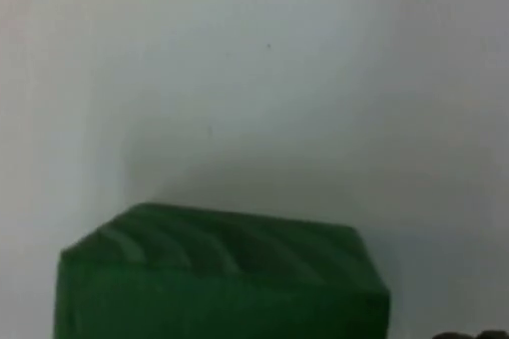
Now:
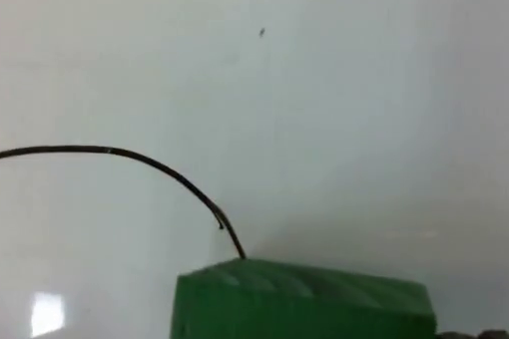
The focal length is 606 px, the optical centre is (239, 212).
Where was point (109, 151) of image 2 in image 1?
out of view
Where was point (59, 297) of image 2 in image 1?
out of view
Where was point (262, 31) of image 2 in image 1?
out of view
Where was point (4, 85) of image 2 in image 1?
out of view
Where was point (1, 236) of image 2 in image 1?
out of view
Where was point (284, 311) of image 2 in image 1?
moved
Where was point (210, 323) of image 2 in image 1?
moved
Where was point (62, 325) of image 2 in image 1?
out of view
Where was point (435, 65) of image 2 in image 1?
out of view
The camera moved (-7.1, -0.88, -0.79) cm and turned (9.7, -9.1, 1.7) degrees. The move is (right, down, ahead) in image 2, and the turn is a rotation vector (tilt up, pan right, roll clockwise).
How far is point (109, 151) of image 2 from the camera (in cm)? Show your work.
Match in image 1: out of view, so can't triangulate
Estimated depth ≈ 17.5 cm
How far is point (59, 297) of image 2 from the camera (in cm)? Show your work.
Match in image 1: out of view, so can't triangulate
Estimated depth ≈ 18.0 cm
